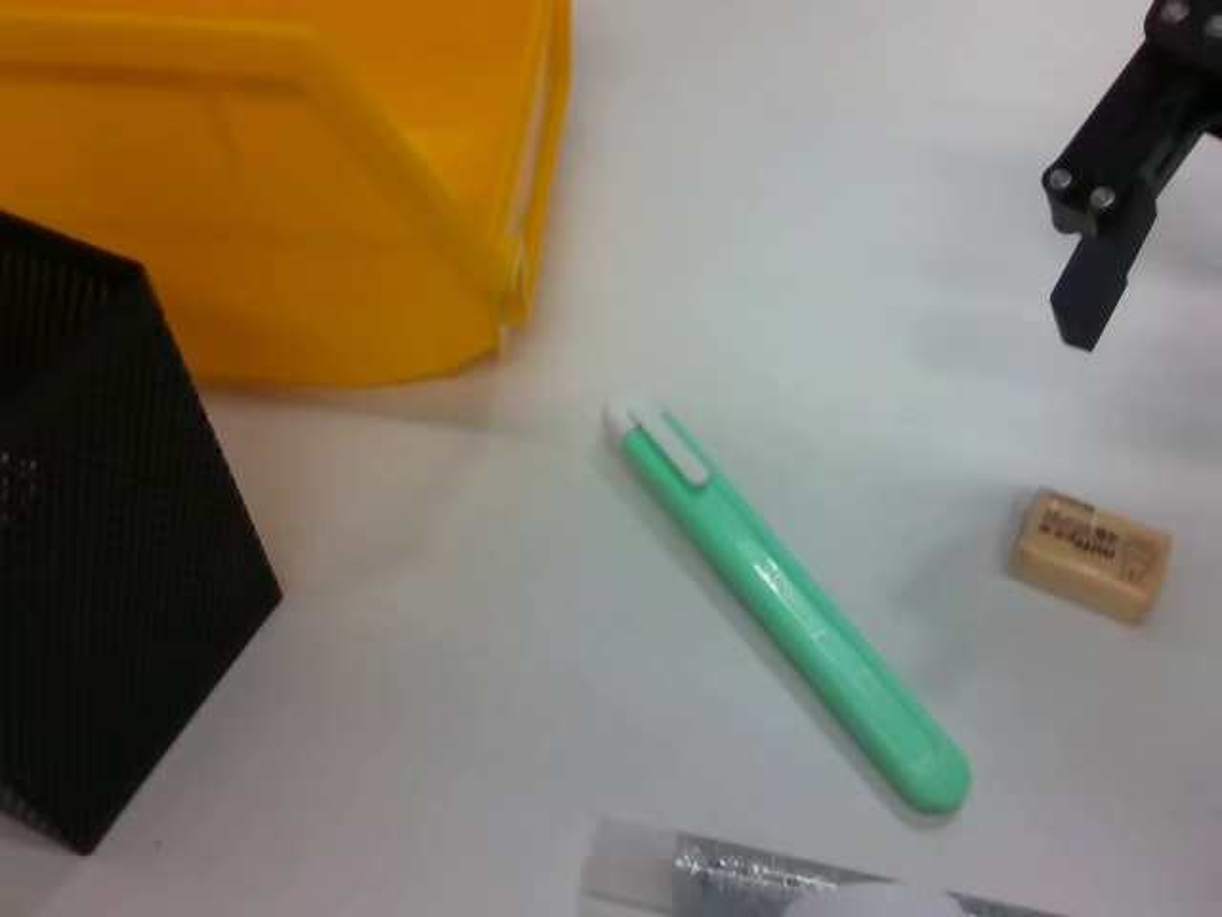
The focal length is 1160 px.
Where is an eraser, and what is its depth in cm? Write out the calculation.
Position in the image: (1089, 554)
Opposite edges: (1073, 602), (1107, 513)
Span in pixels = √((1107 − 1073)² + (602 − 513)²) = 95 px
Actual span ≈ 2.3 cm
Distance from the camera = focal length × actual span ÷ span in pixels = 1160 × 2.3 ÷ 95 = 28.1 cm
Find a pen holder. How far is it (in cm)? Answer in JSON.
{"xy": [96, 574], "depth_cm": 21.3}
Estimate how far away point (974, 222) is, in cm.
36.9
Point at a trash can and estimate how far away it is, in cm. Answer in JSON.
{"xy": [287, 191], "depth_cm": 25.8}
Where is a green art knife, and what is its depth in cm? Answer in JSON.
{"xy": [791, 618], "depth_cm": 26.9}
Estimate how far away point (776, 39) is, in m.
0.430
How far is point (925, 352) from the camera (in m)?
0.335
